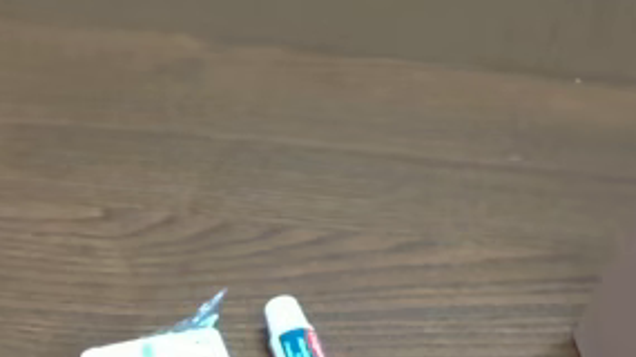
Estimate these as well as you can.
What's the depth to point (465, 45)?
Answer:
0.611m
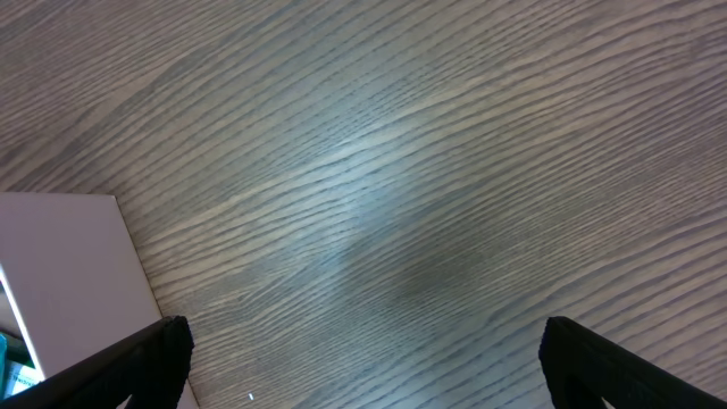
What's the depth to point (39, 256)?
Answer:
0.215m
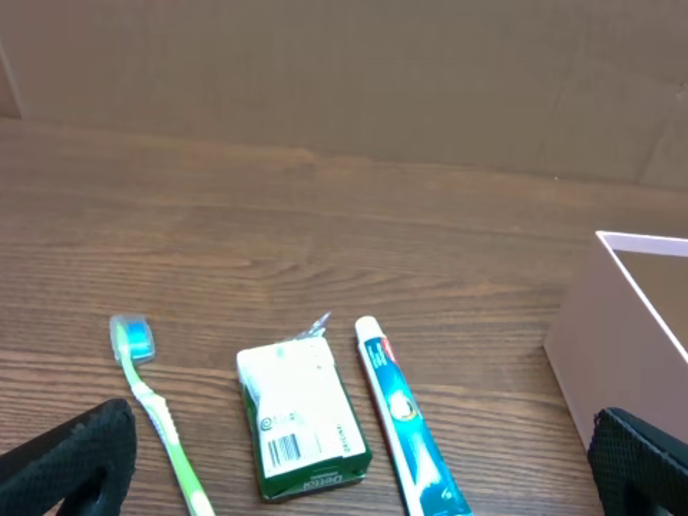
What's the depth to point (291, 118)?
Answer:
0.577m
